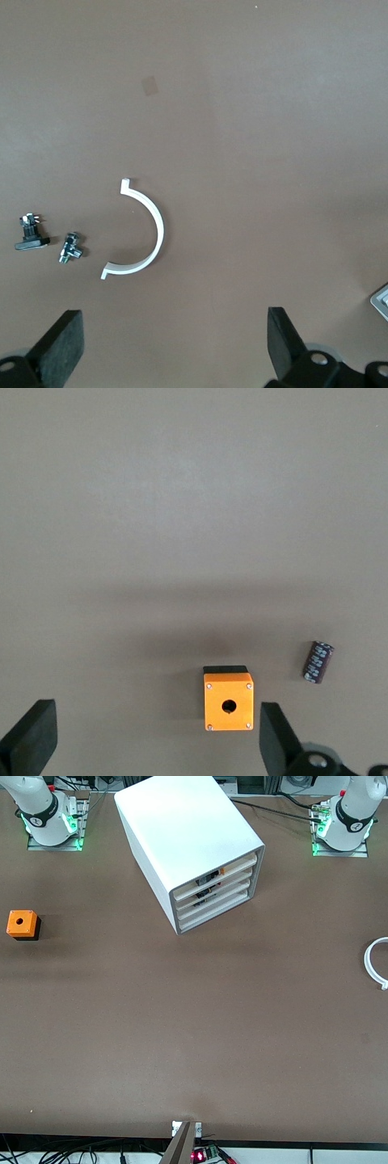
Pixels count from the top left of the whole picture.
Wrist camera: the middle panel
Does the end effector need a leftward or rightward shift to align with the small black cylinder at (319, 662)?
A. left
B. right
B.
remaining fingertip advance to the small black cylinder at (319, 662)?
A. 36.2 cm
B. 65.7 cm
A.
